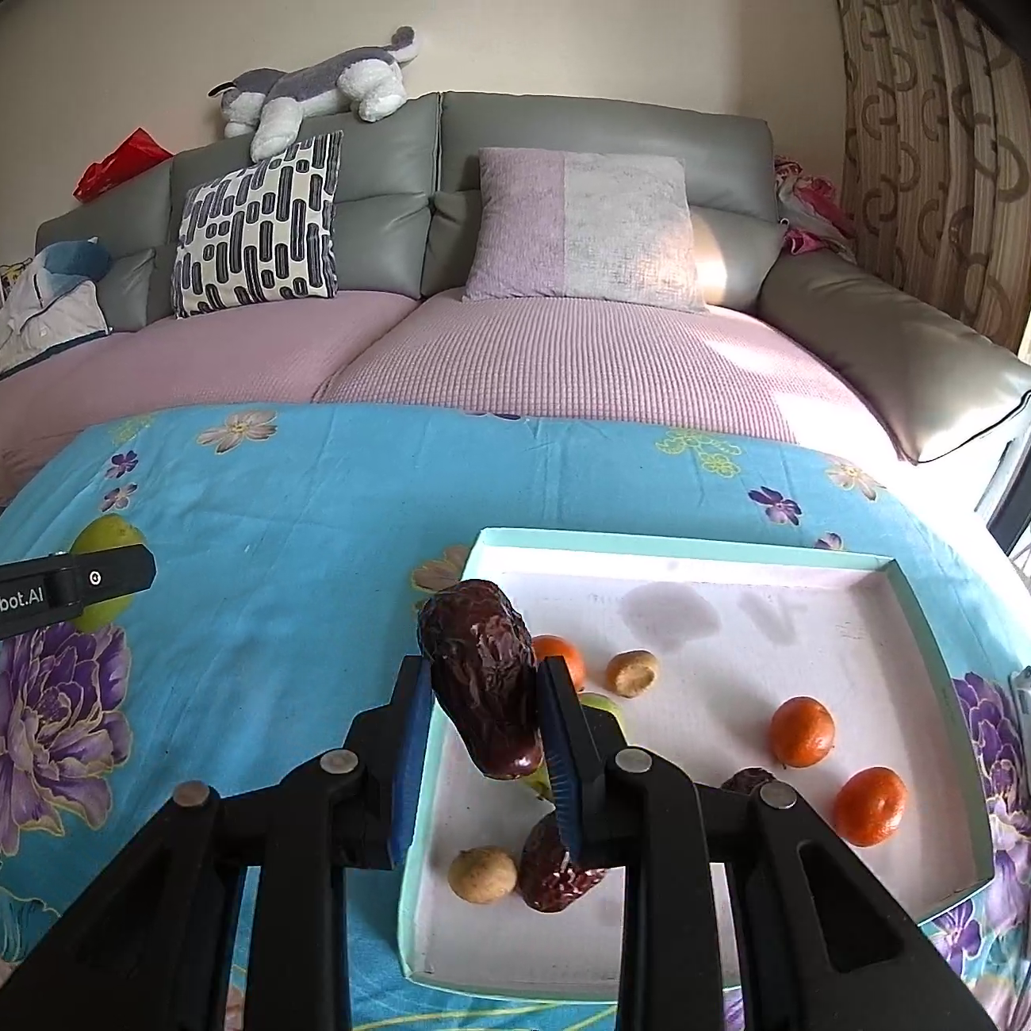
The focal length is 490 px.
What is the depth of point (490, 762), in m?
0.117
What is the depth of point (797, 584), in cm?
26.9
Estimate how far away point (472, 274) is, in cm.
73.3
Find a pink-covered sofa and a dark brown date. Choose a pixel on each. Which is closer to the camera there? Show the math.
Pink-covered sofa: pixel (561, 348), depth ≈ 54.1 cm
Dark brown date: pixel (481, 684), depth ≈ 11.6 cm
Depths: 11.6 < 54.1
Closer to the camera: dark brown date
